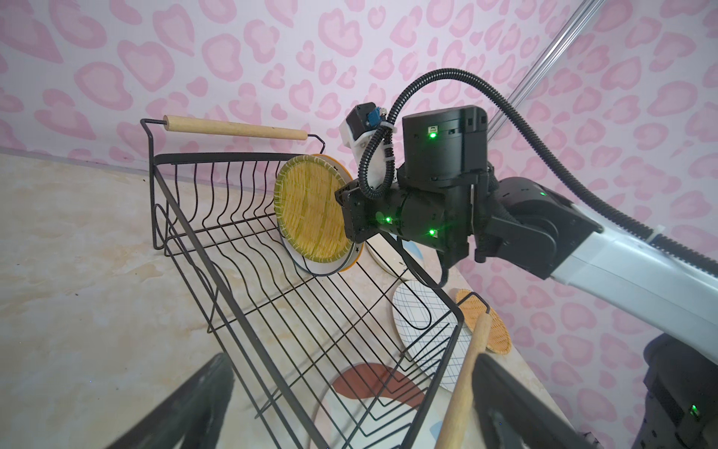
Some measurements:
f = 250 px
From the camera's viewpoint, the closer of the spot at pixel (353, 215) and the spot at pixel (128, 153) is the spot at pixel (353, 215).
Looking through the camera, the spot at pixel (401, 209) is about 268 millimetres away.
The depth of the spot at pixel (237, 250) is 477 millimetres.
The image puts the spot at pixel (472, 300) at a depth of 749 millimetres.
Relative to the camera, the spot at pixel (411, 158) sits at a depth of 225 millimetres.
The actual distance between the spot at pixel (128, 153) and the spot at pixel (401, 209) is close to 556 millimetres.
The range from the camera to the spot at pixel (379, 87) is 617 millimetres.
